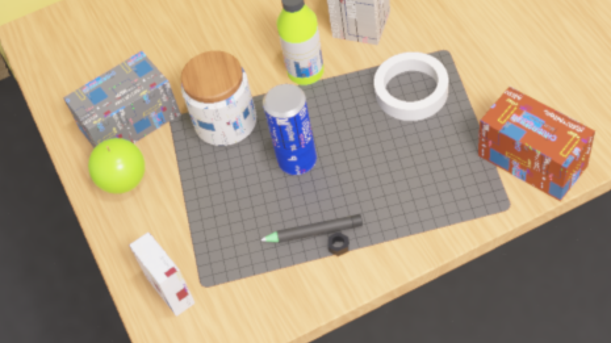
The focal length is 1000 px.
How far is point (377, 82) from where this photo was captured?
1.375 m

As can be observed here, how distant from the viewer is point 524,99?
1.261m

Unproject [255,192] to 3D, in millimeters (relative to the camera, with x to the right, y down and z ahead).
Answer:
(-66, 28, 1325)

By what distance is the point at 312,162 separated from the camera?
4.339 feet

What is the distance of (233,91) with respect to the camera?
4.258 feet

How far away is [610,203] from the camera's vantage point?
2319 mm

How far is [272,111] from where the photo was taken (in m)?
1.228

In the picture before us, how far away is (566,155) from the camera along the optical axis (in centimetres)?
120.5

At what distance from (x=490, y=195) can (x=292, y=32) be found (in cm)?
33.9

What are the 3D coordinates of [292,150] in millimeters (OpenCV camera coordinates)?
(-17, -27, 1282)

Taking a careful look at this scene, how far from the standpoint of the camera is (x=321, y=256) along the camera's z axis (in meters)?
1.258
